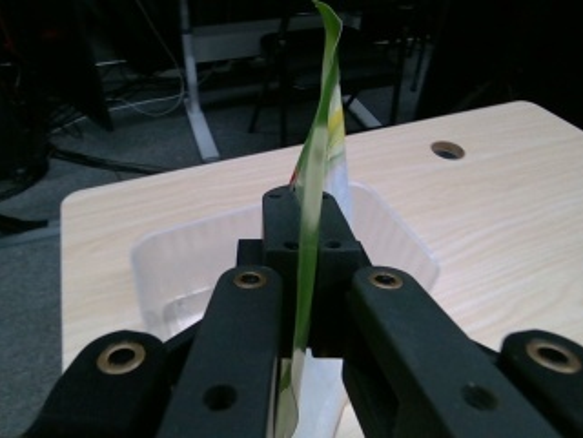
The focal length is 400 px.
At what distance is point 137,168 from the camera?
57.50 inches

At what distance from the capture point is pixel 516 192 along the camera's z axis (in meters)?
0.55

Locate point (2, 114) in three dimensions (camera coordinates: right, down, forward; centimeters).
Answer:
(-93.2, -33.8, 120.3)

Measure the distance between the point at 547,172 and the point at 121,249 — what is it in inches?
23.17

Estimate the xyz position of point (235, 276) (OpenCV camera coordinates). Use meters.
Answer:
(-0.011, 0.011, 0.078)

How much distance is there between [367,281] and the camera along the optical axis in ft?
0.25

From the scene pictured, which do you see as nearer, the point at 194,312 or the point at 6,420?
the point at 194,312

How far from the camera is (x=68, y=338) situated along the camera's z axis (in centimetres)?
35.3

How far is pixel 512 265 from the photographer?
1.494 ft

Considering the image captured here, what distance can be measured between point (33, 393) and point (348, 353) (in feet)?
3.57

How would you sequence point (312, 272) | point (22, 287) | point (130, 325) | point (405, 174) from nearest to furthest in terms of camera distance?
point (312, 272), point (130, 325), point (405, 174), point (22, 287)

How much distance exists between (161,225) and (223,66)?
1.81m

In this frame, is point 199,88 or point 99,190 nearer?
point 99,190

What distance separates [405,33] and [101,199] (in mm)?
1150

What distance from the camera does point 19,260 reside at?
114.8 cm

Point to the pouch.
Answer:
(321, 156)

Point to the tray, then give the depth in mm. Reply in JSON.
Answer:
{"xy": [183, 261], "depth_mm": 366}

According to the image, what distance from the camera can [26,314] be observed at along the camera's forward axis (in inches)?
40.43

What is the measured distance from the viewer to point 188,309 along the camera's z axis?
1.255 ft
